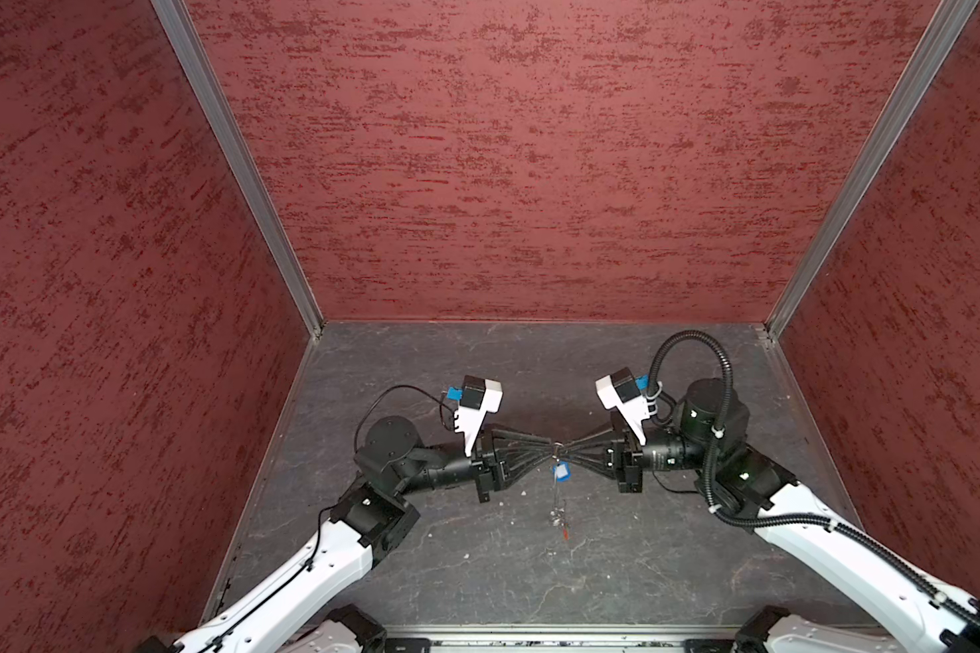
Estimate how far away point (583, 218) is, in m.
1.026
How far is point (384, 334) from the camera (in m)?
1.218
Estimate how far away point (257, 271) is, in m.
1.015
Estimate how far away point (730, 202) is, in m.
1.004
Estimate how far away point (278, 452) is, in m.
1.042
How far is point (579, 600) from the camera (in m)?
0.821
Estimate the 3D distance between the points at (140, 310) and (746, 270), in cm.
118.7
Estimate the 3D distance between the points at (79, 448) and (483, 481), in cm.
51.5
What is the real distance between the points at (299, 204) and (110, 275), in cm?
43.6
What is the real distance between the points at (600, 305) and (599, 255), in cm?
16.2
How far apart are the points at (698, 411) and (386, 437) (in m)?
0.354
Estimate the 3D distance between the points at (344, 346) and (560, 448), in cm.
76.6
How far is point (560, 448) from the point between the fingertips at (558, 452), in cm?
0.8
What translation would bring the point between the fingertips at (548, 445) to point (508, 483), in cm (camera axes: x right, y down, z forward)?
-5.2, 4.5, -1.8
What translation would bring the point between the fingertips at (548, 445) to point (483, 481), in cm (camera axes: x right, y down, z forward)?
-8.1, 3.5, -5.1
